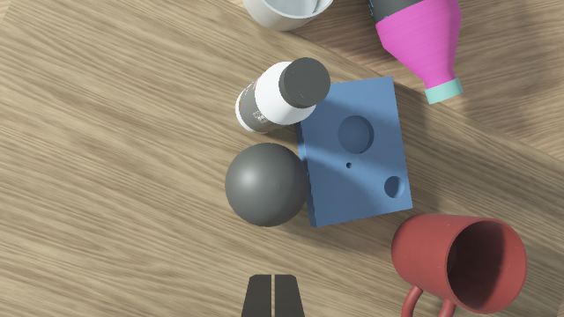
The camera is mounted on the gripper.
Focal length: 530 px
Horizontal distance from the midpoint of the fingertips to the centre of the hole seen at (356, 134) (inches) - 6 inches
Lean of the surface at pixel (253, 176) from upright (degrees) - 56°
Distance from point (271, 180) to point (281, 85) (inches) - 3 inches
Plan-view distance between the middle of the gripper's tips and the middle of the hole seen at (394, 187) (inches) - 7 inches
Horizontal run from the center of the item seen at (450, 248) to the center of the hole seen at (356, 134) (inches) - 5 inches
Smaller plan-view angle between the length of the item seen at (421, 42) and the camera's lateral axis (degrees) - 68°
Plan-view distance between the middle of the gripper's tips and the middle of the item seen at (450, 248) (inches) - 9 inches
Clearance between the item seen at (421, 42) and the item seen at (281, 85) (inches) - 4 inches
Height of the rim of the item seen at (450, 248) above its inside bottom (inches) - 4 inches
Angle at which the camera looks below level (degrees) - 75°
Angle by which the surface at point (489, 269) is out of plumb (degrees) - 1°
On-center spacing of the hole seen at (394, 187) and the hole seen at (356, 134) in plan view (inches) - 2 inches
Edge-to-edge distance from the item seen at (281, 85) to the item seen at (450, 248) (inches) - 6 inches
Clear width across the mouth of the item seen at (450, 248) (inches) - 3 inches
